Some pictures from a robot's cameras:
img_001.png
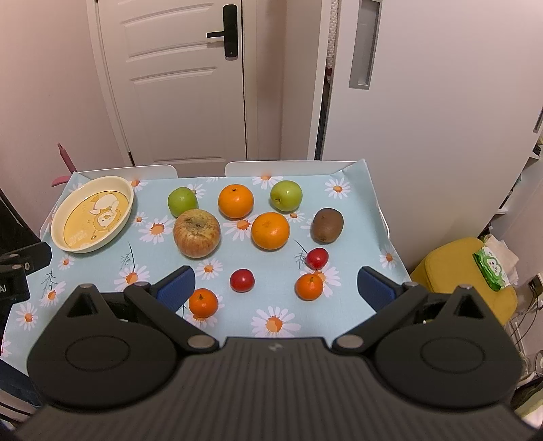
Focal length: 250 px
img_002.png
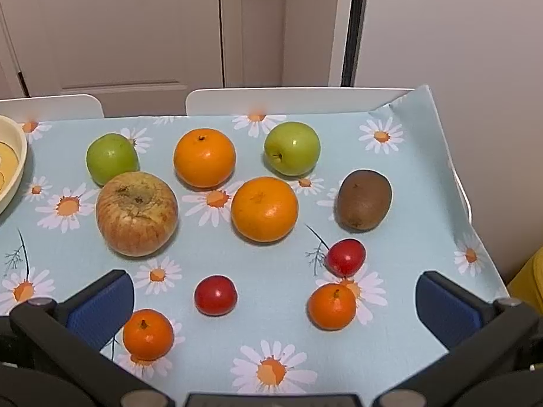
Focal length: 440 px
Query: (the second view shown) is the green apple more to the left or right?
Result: left
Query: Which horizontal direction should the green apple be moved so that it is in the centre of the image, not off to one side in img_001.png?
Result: right
